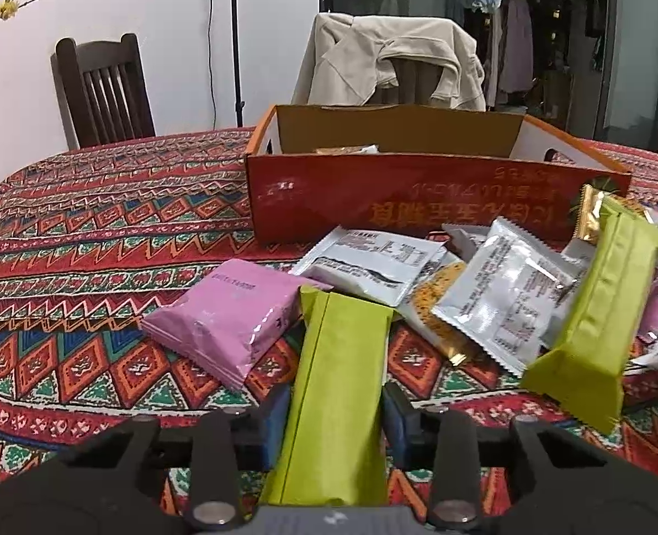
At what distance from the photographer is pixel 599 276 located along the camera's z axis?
0.599 feet

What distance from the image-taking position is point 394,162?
0.908 feet

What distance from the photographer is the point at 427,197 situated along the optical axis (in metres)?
0.293

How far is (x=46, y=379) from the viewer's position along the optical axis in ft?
0.608

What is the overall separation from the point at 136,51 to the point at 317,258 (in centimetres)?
105.0

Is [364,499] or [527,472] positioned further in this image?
[364,499]

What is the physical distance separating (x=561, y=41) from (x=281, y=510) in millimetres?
4316

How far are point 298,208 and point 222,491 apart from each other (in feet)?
0.803

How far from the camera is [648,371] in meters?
0.182

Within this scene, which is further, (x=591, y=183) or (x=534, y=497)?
(x=591, y=183)

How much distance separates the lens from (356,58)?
1081 mm

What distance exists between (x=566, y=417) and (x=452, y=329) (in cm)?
7.6

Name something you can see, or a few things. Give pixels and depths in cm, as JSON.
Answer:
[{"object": "long lime-green snack bar", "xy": [335, 393], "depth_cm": 14.2}]

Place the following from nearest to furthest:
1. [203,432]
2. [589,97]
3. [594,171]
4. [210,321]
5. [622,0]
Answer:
[203,432], [210,321], [594,171], [622,0], [589,97]

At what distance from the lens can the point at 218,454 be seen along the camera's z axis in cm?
7.7

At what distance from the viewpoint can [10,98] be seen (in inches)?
20.14

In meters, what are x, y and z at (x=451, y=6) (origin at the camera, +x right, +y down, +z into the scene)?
(0.591, -1.295, 1.673)

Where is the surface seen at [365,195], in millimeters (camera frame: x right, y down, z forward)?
(25, -51, 290)
